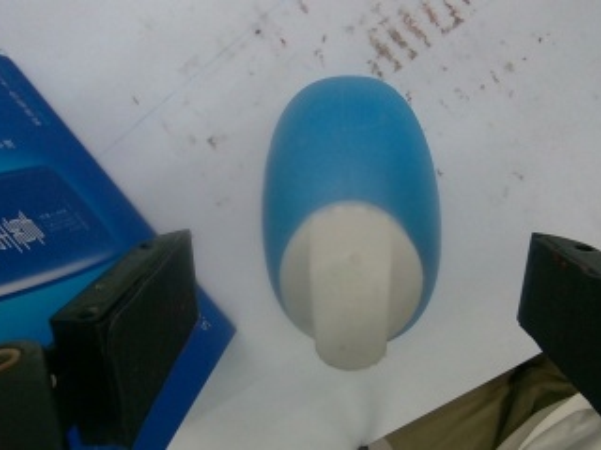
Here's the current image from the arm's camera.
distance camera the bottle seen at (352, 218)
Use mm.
89 mm
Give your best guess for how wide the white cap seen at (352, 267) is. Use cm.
3.1 cm
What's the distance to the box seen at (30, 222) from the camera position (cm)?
19.9 cm
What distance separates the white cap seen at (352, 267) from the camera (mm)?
83 mm
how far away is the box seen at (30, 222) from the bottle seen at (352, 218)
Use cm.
18.5 cm
